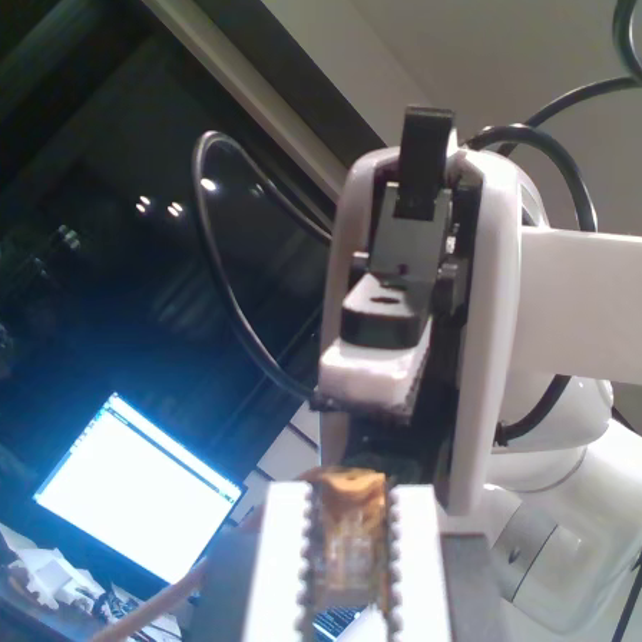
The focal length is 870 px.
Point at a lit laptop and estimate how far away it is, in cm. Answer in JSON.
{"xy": [141, 492], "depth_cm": 203.5}
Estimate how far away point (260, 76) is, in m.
2.52
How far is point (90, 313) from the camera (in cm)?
239.0
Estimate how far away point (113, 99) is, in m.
2.40
